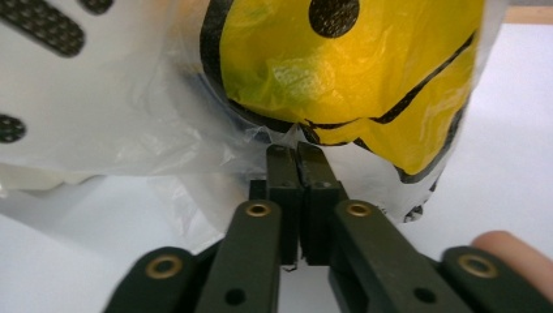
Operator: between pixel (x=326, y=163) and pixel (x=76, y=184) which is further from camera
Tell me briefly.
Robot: I'd go with pixel (x=76, y=184).
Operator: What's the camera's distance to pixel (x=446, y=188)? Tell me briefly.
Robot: Looks like 17 cm.
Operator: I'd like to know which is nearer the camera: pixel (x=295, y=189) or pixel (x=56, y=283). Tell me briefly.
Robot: I'd say pixel (x=295, y=189).
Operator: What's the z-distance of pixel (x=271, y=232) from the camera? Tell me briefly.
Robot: Maybe 6 cm.
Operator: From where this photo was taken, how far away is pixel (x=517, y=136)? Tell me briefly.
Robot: I'd estimate 19 cm.
